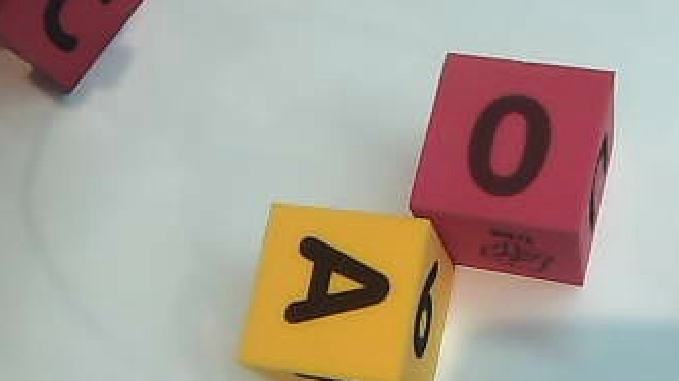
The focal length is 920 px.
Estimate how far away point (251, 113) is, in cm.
34.8
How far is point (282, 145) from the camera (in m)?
0.342
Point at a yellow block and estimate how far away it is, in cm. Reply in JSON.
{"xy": [353, 284], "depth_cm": 26.7}
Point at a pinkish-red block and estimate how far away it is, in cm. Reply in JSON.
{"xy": [512, 170], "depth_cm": 26.5}
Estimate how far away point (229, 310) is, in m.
0.329
